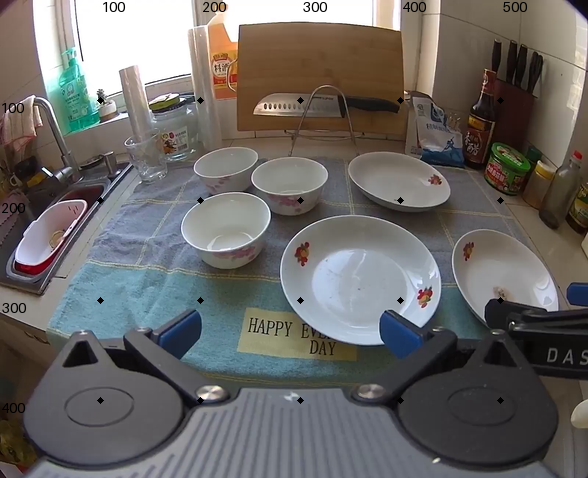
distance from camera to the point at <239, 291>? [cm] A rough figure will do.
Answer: About 31 centimetres.
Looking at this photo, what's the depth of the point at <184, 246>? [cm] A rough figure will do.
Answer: About 37 centimetres.
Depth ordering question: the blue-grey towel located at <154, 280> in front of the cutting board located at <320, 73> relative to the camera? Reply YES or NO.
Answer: YES.
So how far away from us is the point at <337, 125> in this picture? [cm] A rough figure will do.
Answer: About 52 centimetres.
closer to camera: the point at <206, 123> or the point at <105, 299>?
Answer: The point at <105, 299>.
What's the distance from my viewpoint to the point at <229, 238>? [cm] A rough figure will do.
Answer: About 37 centimetres.
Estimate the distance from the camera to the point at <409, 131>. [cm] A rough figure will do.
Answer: About 55 centimetres.
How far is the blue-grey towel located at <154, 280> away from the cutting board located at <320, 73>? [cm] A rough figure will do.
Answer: About 49 centimetres.
